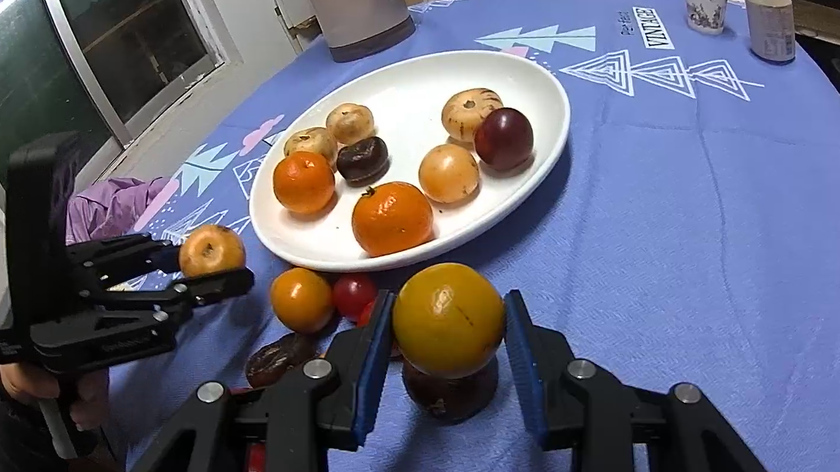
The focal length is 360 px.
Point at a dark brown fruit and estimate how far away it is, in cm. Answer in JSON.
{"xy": [504, 141], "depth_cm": 21.4}
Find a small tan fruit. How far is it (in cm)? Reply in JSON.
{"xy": [468, 107], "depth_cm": 25.2}
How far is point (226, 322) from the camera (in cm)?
21.9
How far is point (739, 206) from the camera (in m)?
0.17
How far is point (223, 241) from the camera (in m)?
0.19
